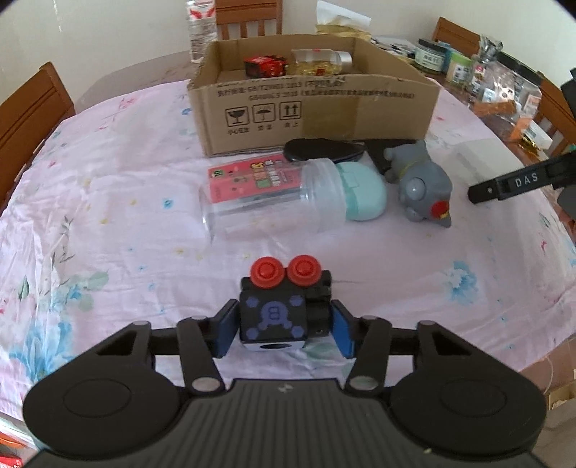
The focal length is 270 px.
Q: Is pulling the grey toy seen at column 424, row 189 to the left in the photo a way to move it away from the red label seen at column 256, row 176?
[A] yes
[B] no
A: [B] no
Q: In the image, which direction should the red label seen at column 256, row 176 be nudged to increase its distance from the grey toy seen at column 424, row 189, right or left?
[A] left
[B] right
A: [A] left
